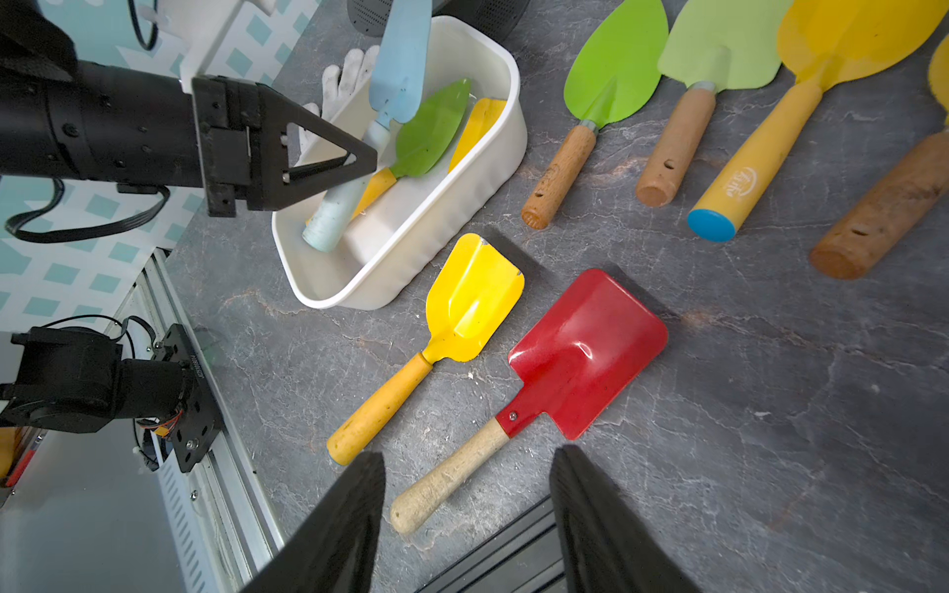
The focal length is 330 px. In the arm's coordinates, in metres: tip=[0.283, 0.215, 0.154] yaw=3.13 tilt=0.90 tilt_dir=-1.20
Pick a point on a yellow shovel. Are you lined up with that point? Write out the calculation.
Yellow shovel: at (476, 291)
Spot straight below the gripper: (565, 443)
Error right in the picture ≈ -0.058 m
Error up in the picture ≈ 0.103 m
Picture right, in the arm's axes = (cos(yaw), sin(yaw)) = (cos(3.13), sin(3.13)) = (-1.000, 0.012)
Picture up, in the arm's axes = (-sin(yaw), cos(yaw)) = (-0.012, -1.000)
Move = error right · picture right + error up · picture up = -0.058 · (-1.000, 0.012) + 0.103 · (-0.012, -1.000) = (0.057, -0.104) m
Goal = tip + move = (0.283, 0.215) + (0.057, -0.104) = (0.340, 0.111) m
Length of the move = √(0.057² + (-0.104)²) = 0.119 m
Lined up (within 0.02 m)? 0.119 ≥ 0.02, so no
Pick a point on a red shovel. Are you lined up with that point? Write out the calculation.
Red shovel: at (598, 336)
Spot straight below the gripper: (565, 443)
Error right in the picture ≈ 0.029 m
Error up in the picture ≈ 0.061 m
Picture right, in the arm's axes = (cos(yaw), sin(yaw)) = (cos(3.13), sin(3.13)) = (-1.000, 0.012)
Picture up, in the arm's axes = (-sin(yaw), cos(yaw)) = (-0.012, -1.000)
Move = error right · picture right + error up · picture up = 0.029 · (-1.000, 0.012) + 0.061 · (-0.012, -1.000) = (-0.030, -0.061) m
Goal = tip + move = (0.283, 0.215) + (-0.030, -0.061) = (0.253, 0.154) m
Length of the move = √((-0.030)² + (-0.061)²) = 0.068 m
Lined up (within 0.02 m)? 0.068 ≥ 0.02, so no
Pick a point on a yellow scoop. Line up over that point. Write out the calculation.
Yellow scoop: at (841, 40)
Spot straight below the gripper: (565, 443)
Error right in the picture ≈ 0.188 m
Error up in the picture ≈ 0.216 m
Picture right, in the arm's axes = (cos(yaw), sin(yaw)) = (cos(3.13), sin(3.13)) = (-1.000, 0.012)
Picture up, in the arm's axes = (-sin(yaw), cos(yaw)) = (-0.012, -1.000)
Move = error right · picture right + error up · picture up = 0.188 · (-1.000, 0.012) + 0.216 · (-0.012, -1.000) = (-0.191, -0.214) m
Goal = tip + move = (0.283, 0.215) + (-0.191, -0.214) = (0.092, 0.001) m
Length of the move = √((-0.191)² + (-0.214)²) = 0.287 m
Lined up to begin with (within 0.02 m)? 0.287 ≥ 0.02, so no
